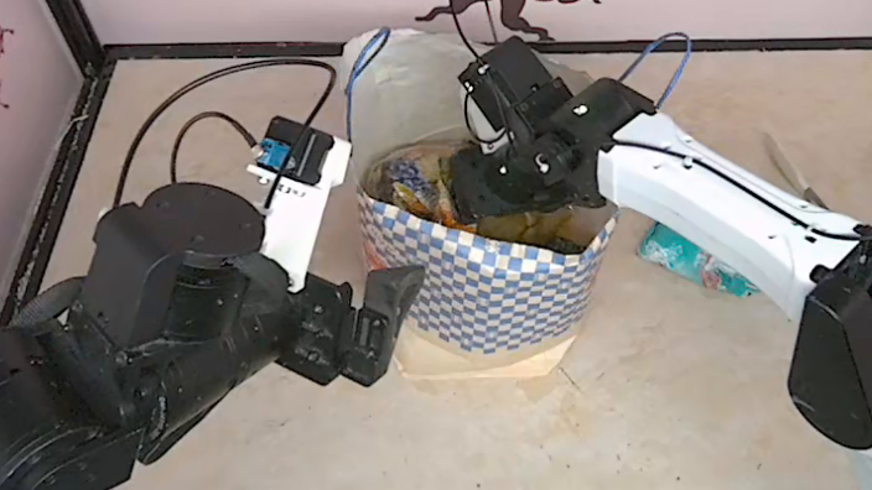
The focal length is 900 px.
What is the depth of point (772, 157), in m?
1.108
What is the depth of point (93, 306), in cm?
40.8
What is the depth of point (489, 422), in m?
0.910
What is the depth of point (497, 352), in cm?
86.8
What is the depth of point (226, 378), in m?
0.462
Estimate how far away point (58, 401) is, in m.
0.388
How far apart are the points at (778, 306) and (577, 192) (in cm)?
17.0
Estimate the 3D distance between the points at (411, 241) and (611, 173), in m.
0.212
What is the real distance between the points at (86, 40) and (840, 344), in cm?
105.7
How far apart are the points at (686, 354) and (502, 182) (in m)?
0.322
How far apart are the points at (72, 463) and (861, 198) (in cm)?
93.2
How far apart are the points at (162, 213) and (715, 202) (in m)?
0.356
